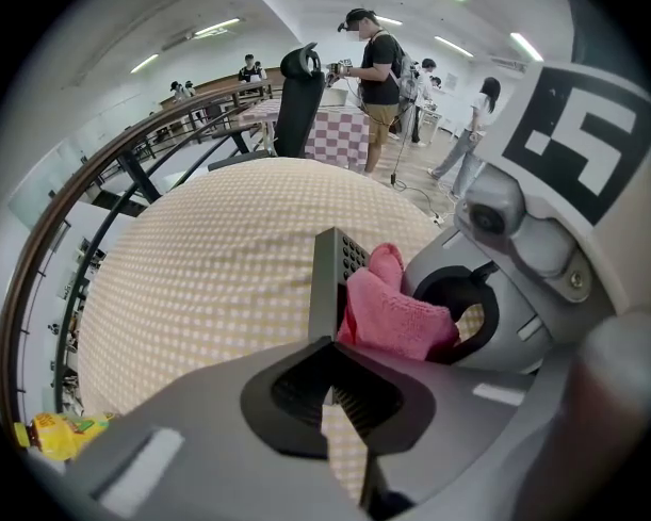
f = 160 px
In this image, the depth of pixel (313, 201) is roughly 377 millimetres.
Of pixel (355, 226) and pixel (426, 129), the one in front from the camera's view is pixel (355, 226).
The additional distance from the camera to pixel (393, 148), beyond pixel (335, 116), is 1698 millimetres.
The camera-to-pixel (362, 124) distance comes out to 1160 millimetres.
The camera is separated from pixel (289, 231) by 330 millimetres.
